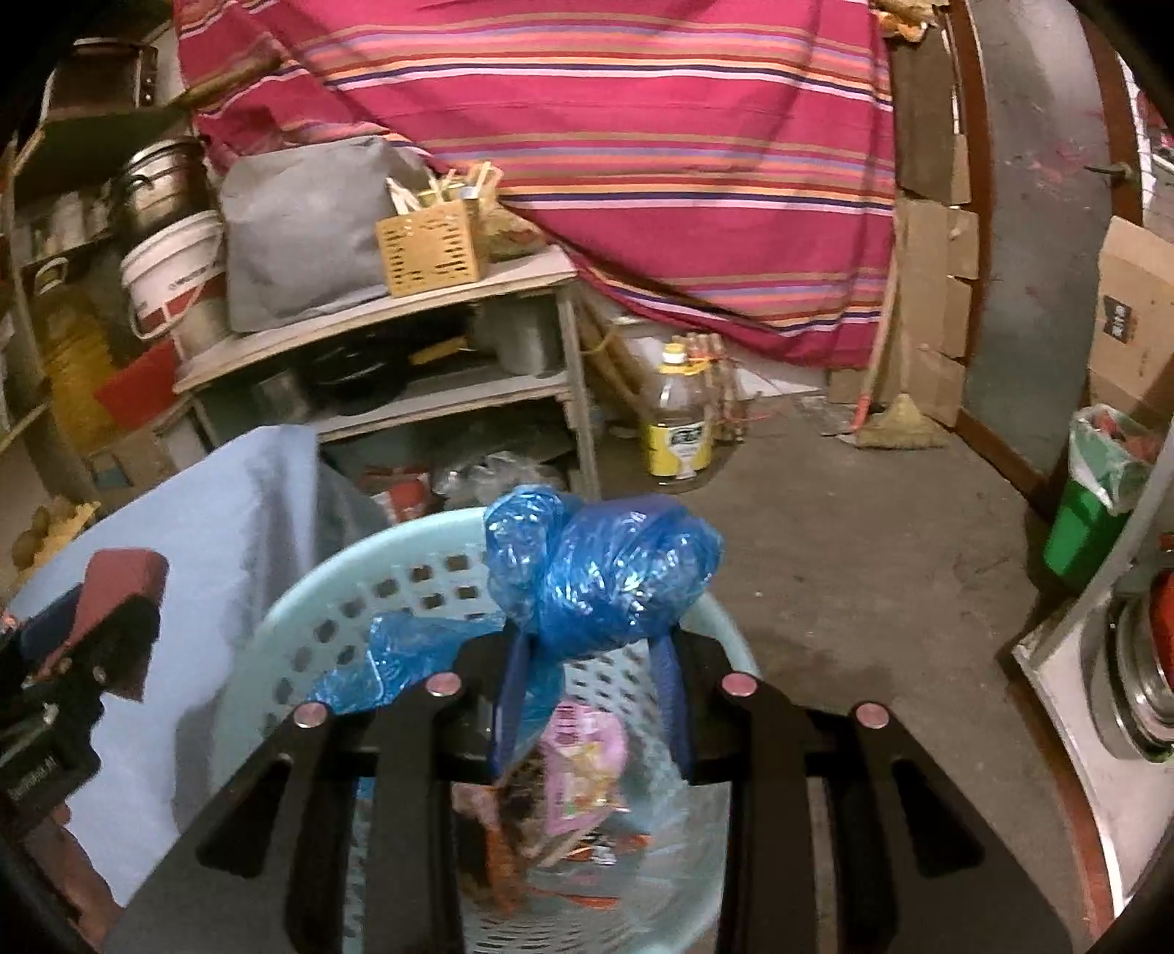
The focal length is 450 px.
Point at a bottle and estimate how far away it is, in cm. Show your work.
Position in the image: (679, 435)
Edges: (676, 342), (679, 488)
Apparent size = sqrt((679 - 676)^2 + (488 - 342)^2) = 146 px
Physical size: about 32.8 cm
Distance from the camera = focal length * physical size / apparent size = 450 * 32.8 / 146 = 101.1 cm
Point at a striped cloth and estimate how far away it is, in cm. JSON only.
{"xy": [706, 150], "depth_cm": 78.5}
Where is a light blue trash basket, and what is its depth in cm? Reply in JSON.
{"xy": [425, 568], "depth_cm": 25.4}
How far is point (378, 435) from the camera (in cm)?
92.7
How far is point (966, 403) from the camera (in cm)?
102.2
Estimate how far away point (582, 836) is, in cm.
23.5
